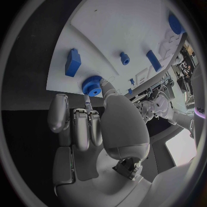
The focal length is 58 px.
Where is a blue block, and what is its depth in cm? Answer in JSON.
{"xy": [72, 62], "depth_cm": 5.1}
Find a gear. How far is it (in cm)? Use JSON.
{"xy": [91, 85], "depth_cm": 13.1}
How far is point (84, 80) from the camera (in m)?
0.124
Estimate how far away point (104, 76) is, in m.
0.136
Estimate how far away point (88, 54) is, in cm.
7.5
